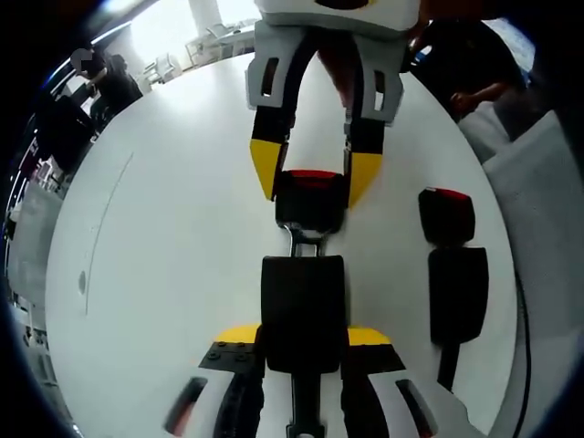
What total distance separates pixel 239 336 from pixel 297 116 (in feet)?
0.75

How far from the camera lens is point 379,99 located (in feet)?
0.30

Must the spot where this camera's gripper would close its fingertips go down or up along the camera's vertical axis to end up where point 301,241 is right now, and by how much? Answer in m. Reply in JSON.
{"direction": "up", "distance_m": 0.052}

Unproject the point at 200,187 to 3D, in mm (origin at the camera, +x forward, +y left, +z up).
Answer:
(173, 100, 45)

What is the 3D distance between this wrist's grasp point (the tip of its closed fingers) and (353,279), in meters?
0.05

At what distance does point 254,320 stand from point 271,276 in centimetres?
4.8

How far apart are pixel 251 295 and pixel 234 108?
248mm

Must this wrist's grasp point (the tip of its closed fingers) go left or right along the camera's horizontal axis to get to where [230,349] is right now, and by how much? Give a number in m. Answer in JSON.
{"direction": "left", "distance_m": 0.035}

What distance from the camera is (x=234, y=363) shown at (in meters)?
0.06

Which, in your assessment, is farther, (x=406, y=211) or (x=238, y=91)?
(x=238, y=91)

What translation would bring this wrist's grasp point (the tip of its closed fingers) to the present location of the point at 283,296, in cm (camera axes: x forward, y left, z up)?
(-1.2, 1.2, 2.3)

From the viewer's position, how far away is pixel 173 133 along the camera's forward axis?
0.712 ft

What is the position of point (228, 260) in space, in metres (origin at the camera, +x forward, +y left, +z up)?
(0.145, 0.056, -0.023)

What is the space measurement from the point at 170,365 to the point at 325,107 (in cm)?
33.1

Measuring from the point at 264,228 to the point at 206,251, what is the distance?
0.175 ft

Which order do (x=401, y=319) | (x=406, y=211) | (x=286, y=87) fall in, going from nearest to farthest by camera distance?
(x=286, y=87) → (x=401, y=319) → (x=406, y=211)

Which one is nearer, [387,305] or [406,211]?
[387,305]

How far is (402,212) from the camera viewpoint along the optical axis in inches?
6.00

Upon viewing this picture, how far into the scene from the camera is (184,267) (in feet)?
0.47

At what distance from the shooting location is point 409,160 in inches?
6.83

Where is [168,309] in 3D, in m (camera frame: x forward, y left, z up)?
(0.131, 0.115, -0.068)

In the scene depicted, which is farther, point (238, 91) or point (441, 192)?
point (238, 91)

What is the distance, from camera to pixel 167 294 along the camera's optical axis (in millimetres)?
136

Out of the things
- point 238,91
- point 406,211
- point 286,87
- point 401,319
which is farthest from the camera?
point 238,91

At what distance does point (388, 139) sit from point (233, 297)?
8.77 inches

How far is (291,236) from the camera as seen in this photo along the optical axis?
140 millimetres

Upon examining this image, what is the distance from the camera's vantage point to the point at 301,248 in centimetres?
14.4
